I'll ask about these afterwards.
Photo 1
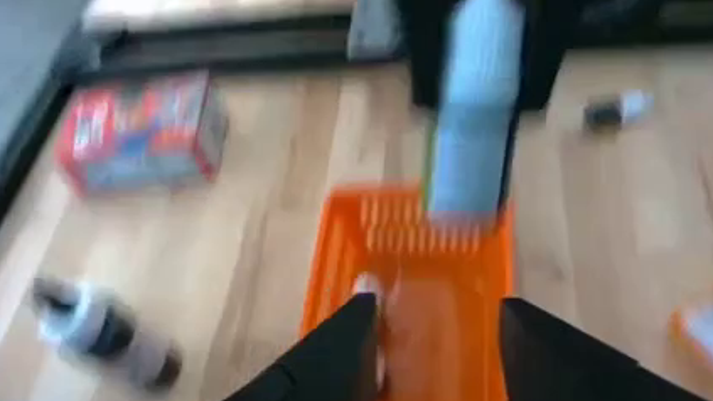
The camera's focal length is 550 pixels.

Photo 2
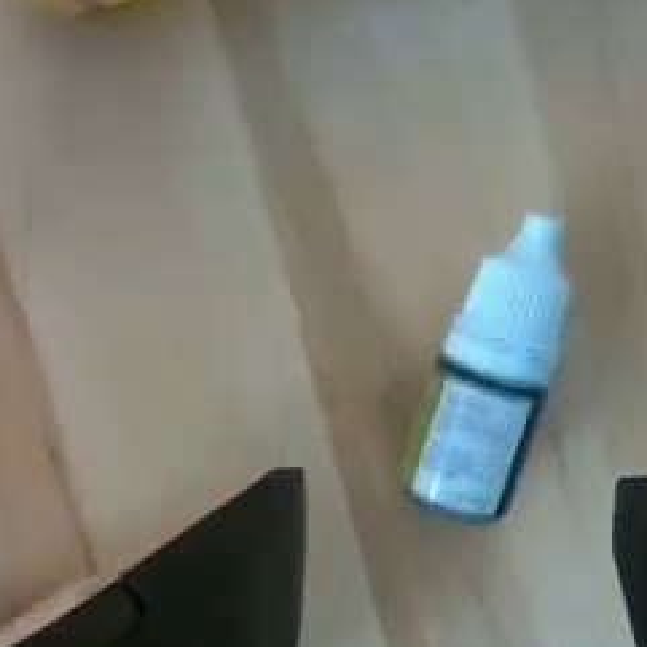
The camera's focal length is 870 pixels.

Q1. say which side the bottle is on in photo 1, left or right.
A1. left

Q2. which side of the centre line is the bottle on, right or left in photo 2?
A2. right

